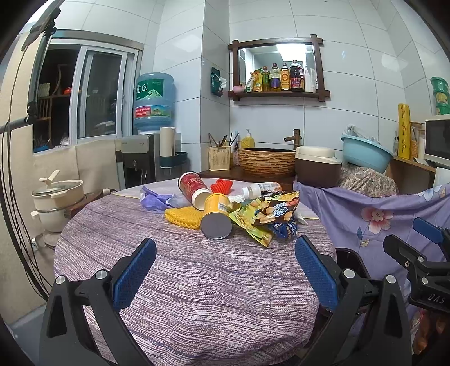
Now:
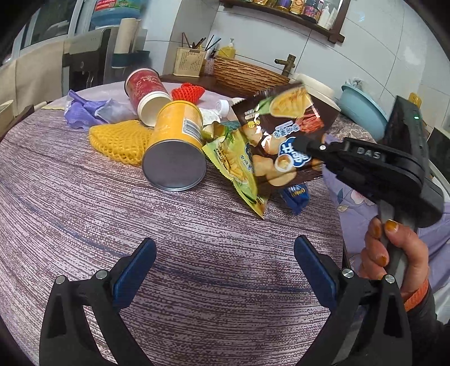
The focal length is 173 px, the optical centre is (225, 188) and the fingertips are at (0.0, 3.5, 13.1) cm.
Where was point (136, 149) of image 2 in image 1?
[195, 220]
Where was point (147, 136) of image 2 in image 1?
[200, 214]
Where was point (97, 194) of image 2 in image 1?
[176, 241]
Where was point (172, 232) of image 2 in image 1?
[216, 254]
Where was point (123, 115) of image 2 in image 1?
[183, 203]
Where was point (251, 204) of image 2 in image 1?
[259, 240]
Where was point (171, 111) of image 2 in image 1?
[211, 199]
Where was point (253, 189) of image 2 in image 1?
[259, 232]
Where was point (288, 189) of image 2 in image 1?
[274, 226]
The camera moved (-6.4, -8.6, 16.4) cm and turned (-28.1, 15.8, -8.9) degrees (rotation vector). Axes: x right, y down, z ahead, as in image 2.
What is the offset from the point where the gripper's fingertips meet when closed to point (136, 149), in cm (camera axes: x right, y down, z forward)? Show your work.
Match in image 1: (195, 220)
Lens distortion: too large to triangulate
Depth by eye ~ 18.7 cm
Right of the camera ~ -10.9 cm
Down from the camera ~ -4.8 cm
From the fingertips = (right, down, depth) - fingertips = (-10.9, -4.8, 18.7) - (0.0, 3.5, 13.1) = (-10.9, -8.3, 5.6) cm
Between the fingers? no
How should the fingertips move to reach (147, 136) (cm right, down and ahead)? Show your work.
Match in image 1: (200, 214)
Lens distortion: too large to triangulate
Depth by eye ~ 21.8 cm
Right of the camera ~ -11.0 cm
Down from the camera ~ -7.3 cm
From the fingertips = (right, down, depth) - fingertips = (-11.0, -7.3, 21.8) - (0.0, 3.5, 13.1) = (-11.0, -10.8, 8.7) cm
Between the fingers? no
